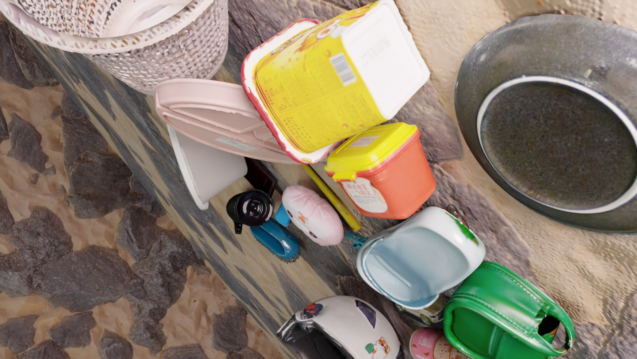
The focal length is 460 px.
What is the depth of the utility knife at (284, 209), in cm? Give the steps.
Edge pixels: (298, 184), (282, 226)
Actual size across the view ≈ 8.2 cm
Size in the image = √((298 − 282)² + (226 − 184)²) = 45 px
Depth = focal length × actual size / size in the image = 460 × 8.2 / 45 = 83.8 cm
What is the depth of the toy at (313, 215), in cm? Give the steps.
Edge pixels: (284, 189), (341, 240)
Actual size across the view ≈ 12.5 cm
Size in the image = √((341 − 284)² + (240 − 189)²) = 76 px
Depth = focal length × actual size / size in the image = 460 × 12.5 / 76 = 75.7 cm
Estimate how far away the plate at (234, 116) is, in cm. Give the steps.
Edge pixels: (161, 119), (292, 159)
Actual size across the view ≈ 16.3 cm
Size in the image = √((292 − 161)² + (159 − 119)²) = 137 px
Depth = focal length × actual size / size in the image = 460 × 16.3 / 137 = 54.7 cm
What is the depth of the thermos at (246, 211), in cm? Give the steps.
Edge pixels: (229, 216), (271, 199)
Actual size across the view ≈ 9.4 cm
Size in the image = √((271 − 229)² + (216 − 199)²) = 45 px
Depth = focal length × actual size / size in the image = 460 × 9.4 / 45 = 96.1 cm
